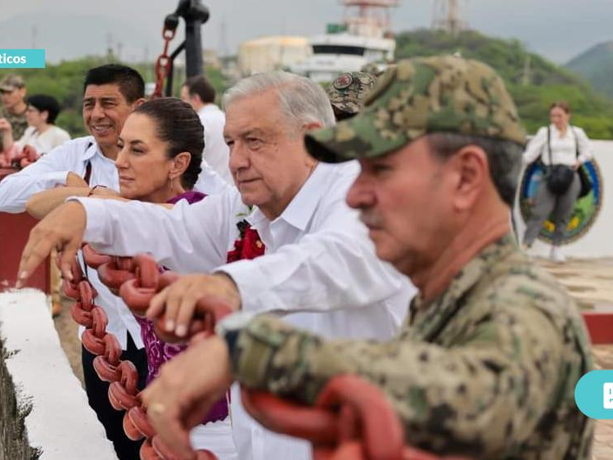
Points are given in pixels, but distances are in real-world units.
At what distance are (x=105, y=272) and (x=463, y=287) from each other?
3.00 ft

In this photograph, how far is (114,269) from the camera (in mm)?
1992

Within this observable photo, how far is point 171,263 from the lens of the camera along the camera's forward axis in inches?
99.7

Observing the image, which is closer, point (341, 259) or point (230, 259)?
point (341, 259)

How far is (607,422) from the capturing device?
5.52 meters

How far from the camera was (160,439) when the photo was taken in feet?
6.07

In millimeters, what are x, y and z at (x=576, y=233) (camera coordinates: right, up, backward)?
(3240, -44, -11755)

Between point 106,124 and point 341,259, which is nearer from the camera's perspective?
point 341,259

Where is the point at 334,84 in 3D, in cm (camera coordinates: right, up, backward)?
(9, 49, -325)

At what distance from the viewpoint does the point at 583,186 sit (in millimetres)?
10802

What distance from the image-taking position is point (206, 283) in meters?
1.56

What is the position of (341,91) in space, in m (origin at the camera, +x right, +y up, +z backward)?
(0.12, 0.45, -3.18)

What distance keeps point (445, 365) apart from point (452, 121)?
0.37 metres

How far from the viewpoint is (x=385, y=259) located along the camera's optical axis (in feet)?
4.56

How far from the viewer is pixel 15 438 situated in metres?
3.41

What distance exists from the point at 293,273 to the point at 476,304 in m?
0.62

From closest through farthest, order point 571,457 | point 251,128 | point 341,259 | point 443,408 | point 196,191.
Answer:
point 443,408
point 571,457
point 341,259
point 251,128
point 196,191

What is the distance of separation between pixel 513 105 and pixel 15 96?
299 inches

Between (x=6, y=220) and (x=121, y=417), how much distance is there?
2476 millimetres

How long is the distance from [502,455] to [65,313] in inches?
223

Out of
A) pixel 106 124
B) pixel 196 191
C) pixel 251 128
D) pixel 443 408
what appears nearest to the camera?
pixel 443 408

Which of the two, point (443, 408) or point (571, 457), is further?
point (571, 457)

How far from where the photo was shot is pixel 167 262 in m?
2.53
